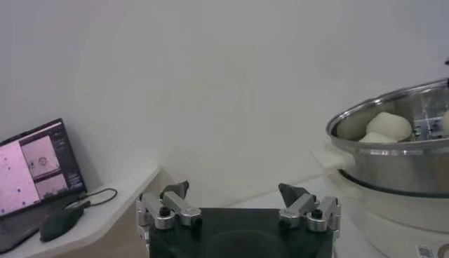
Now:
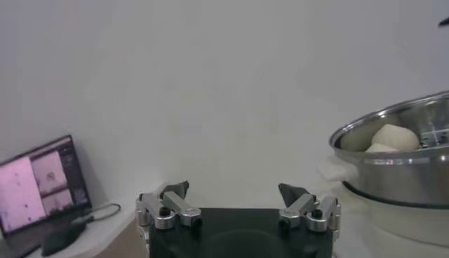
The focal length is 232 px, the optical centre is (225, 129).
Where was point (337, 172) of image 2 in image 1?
[334, 161]
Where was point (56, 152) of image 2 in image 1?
[47, 136]
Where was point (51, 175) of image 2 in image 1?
[43, 160]
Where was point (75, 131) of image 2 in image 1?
[66, 115]
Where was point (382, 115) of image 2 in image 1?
[379, 102]
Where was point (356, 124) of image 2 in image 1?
[353, 111]
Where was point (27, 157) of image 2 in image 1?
[17, 142]
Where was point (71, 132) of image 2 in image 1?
[62, 117]
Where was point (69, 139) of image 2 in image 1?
[60, 123]
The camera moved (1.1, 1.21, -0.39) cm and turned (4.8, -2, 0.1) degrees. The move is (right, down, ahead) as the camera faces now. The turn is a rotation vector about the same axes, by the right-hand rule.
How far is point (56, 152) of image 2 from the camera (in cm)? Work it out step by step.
Same point in image 1: (47, 136)
Lens distortion: small
Corrected for the turn = (47, 136) rotated by (-4.8, 2, -0.1) degrees = (59, 155)
Disparity in x = 59 - 56 = 3 px, too small to triangulate
Depth ≈ 75.5 cm
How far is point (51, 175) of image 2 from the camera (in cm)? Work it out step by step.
Same point in image 1: (43, 160)
Lens distortion: small
Corrected for the turn = (43, 160) rotated by (-4.8, 2, -0.1) degrees = (53, 179)
Disparity in y = 179 - 175 = 4 px, too small to triangulate
Depth ≈ 75.4 cm
